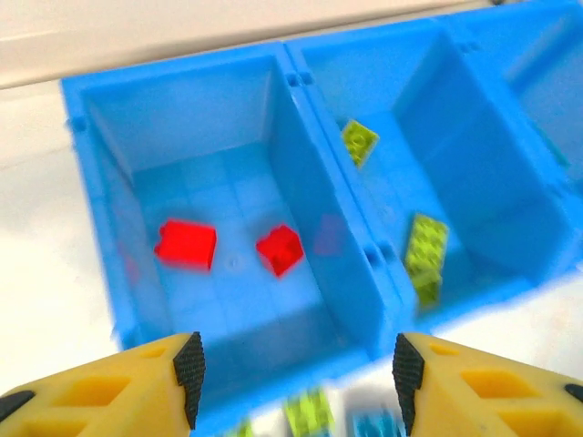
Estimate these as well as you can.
- Does reaching the small red lego at (280, 249) mean moving the hand left or right?
(1) right
(2) left
- (2) left
- Can you tell me the distance from the gripper's fingers to the lime green brick at (308, 413)?
(1) 20.2cm
(2) 91.9cm
(3) 43.0cm
- (1) 20.2cm
- How far is the small red lego at (280, 249) in front of your fingers, counting only the direction they point?
(1) 60.3cm
(2) 18.1cm
(3) 33.1cm
(4) 9.9cm
- (2) 18.1cm
